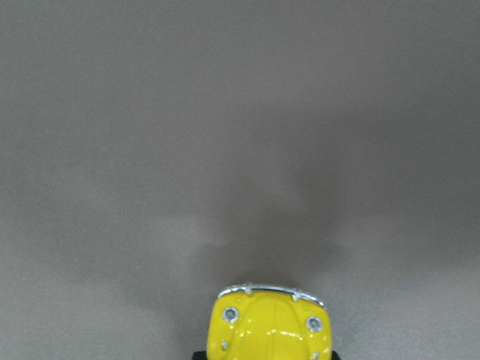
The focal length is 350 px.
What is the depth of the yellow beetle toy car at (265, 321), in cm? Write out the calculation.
Actual span ≈ 4.5 cm
Edges: (210, 321), (329, 321)
Span in the image = 329 − 210 = 119 px
Distance = focal length × actual span / span in the image = 350 × 4.5 / 119 = 13.2 cm
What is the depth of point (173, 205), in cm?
15.0
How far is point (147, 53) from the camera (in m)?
0.143
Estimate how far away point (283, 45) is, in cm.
14.5
